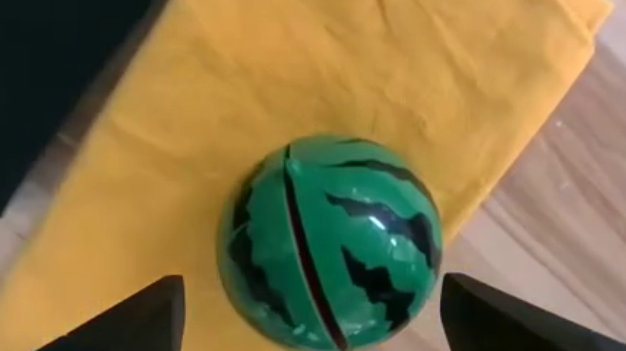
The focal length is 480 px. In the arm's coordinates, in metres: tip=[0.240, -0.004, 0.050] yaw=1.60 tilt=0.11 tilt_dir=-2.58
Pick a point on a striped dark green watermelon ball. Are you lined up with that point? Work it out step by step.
Striped dark green watermelon ball: at (331, 243)
Going straight down, the gripper lands at: (319, 288)
Offset right in the image ~ 0.002 m
Offset up in the image ~ 0.010 m
Image right, in the arm's axes = (cos(yaw), sin(yaw)) = (cos(1.60), sin(1.60)) = (-0.029, 1.000)
Image up, in the arm's axes = (-sin(yaw), cos(yaw)) = (-1.000, -0.029)
Move = offset right * image right + offset up * image up = 0.002 * (-0.029, 1.000) + 0.010 * (-1.000, -0.029) = (-0.010, 0.002) m
Goal = tip + move = (0.240, -0.004) + (-0.010, 0.002) = (0.230, -0.002) m
Length of the move = sqrt((-0.010)**2 + 0.002**2) = 0.010 m
Lined up (within 0.02 m)? 0.010 < 0.02, so yes
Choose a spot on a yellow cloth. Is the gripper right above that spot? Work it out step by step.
Yellow cloth: at (416, 48)
Going straight down, the gripper lands at: (319, 288)
Offset right in the image ~ 0.031 m
Offset up in the image ~ 0.057 m
Image right, in the arm's axes = (cos(yaw), sin(yaw)) = (cos(1.60), sin(1.60)) = (-0.029, 1.000)
Image up, in the arm's axes = (-sin(yaw), cos(yaw)) = (-1.000, -0.029)
Move = offset right * image right + offset up * image up = 0.031 * (-0.029, 1.000) + 0.057 * (-1.000, -0.029) = (-0.058, 0.029) m
Goal = tip + move = (0.240, -0.004) + (-0.058, 0.029) = (0.182, 0.025) m
Length of the move = sqrt((-0.058)**2 + 0.029**2) = 0.065 m
Lined up (within 0.02 m)? 0.065 >= 0.02, so no
